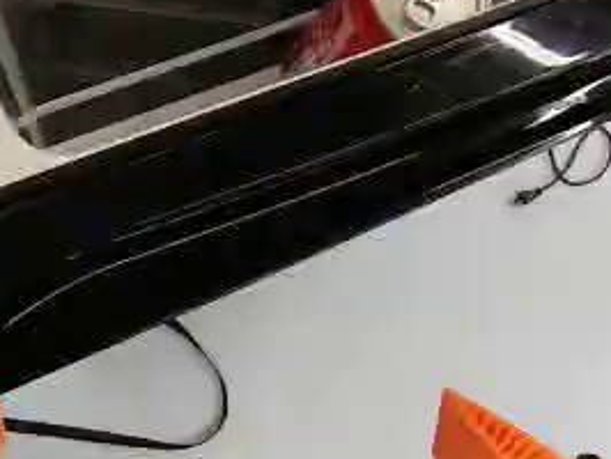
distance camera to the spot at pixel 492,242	116.6cm
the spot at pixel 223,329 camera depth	93.7cm
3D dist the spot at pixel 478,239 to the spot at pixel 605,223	30.9cm
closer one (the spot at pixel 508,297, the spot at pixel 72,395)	the spot at pixel 72,395
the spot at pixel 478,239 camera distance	115.6cm
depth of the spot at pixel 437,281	110.9cm
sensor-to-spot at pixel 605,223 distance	126.9cm
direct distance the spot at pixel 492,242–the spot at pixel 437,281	14.9cm
